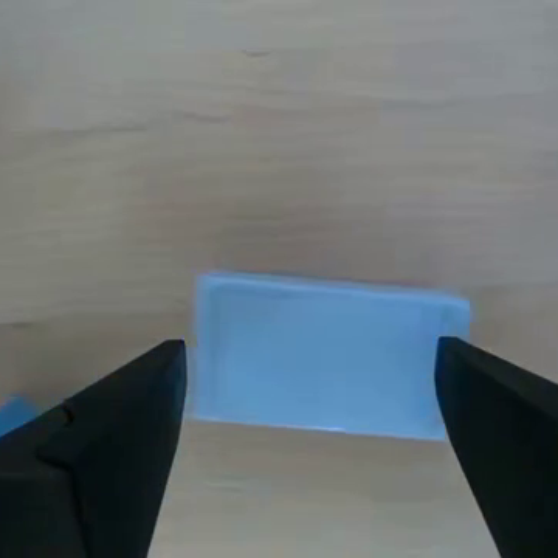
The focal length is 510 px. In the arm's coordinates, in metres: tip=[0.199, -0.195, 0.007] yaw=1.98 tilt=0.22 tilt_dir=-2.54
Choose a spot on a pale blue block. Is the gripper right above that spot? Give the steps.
Pale blue block: at (318, 347)
Spot straight below the gripper: (314, 344)
Error right in the image ≈ 0.001 m
Error up in the image ≈ 0.000 m
Image right, in the arm's axes = (cos(yaw), sin(yaw)) = (cos(1.98), sin(1.98)) = (-0.398, 0.917)
Image up, in the arm's axes = (-sin(yaw), cos(yaw)) = (-0.917, -0.398)
Move = error right · image right + error up · image up = 0.001 · (-0.398, 0.917) + 0.000 · (-0.917, -0.398) = (0.000, 0.001) m
Goal = tip + move = (0.199, -0.195) + (0.000, 0.001) = (0.199, -0.194) m
Length of the move = √(0.000² + 0.001²) = 0.001 m
Lined up (within 0.02 m)? 0.001 < 0.02, so yes
